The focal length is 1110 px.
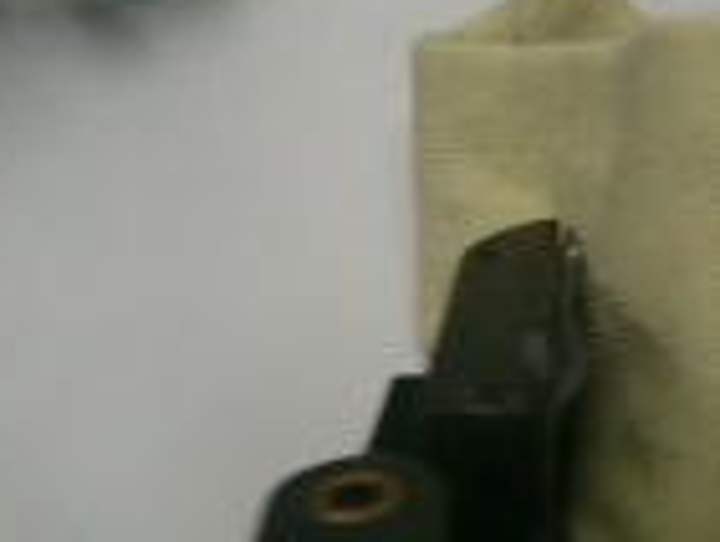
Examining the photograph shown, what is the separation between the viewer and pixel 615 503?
3.22 inches

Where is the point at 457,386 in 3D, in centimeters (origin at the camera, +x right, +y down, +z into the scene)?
(0.7, 0.8, 7.6)

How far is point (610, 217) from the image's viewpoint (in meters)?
0.090

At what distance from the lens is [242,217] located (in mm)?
159

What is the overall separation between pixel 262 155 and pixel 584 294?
0.081 meters

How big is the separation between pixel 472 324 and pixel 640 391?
14mm

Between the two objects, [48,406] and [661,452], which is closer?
[661,452]

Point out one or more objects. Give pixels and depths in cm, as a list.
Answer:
- cloth (651, 104): 8.8 cm

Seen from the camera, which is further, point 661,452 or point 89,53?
point 89,53

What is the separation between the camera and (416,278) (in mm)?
136

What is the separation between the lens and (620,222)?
0.088 meters

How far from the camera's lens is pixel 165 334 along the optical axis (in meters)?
0.157

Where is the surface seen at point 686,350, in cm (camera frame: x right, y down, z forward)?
(2.4, 0.6, 8.0)

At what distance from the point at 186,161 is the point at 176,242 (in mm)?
14

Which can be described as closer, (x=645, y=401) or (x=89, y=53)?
(x=645, y=401)

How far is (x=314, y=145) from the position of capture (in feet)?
0.519

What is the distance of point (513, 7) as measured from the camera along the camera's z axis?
0.128 meters

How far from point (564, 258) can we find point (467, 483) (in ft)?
0.091
